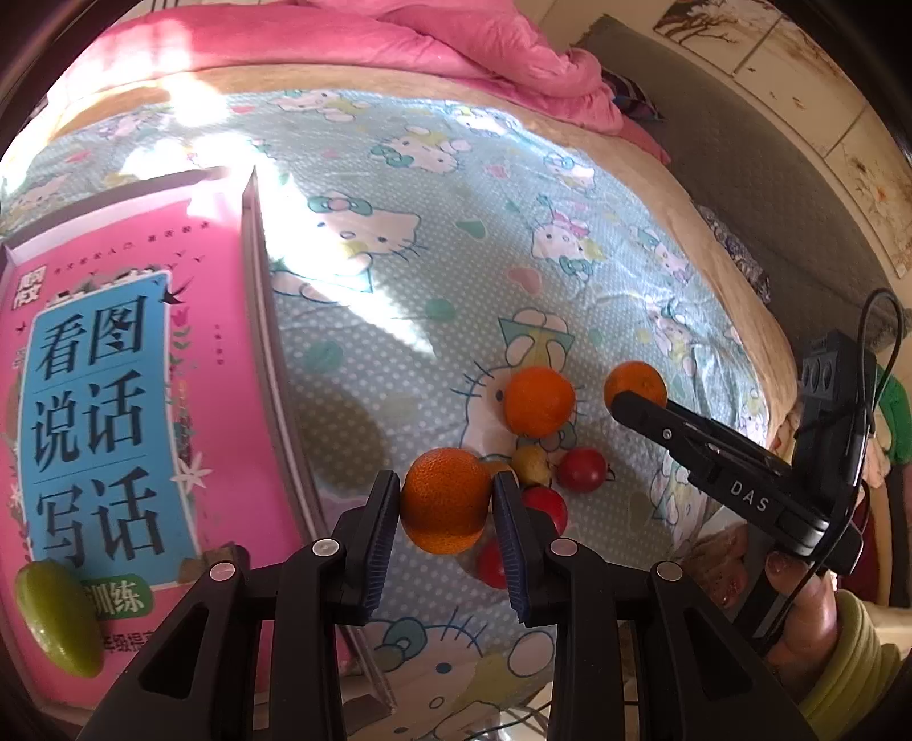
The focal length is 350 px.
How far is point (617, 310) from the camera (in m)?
0.29
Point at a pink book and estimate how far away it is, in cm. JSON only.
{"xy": [150, 451], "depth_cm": 11.1}
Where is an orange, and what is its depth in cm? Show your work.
Location: (540, 399)
Opposite edges: (539, 366), (539, 437)
Apparent span = 437 - 366 = 71 px
Actual span ≈ 3.9 cm
Distance from the camera = focal length · actual span / apparent span = 350 · 3.9 / 71 = 19.2 cm
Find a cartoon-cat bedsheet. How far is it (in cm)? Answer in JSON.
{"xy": [444, 248], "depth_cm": 24.1}
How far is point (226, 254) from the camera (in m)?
0.16
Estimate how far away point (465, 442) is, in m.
0.19
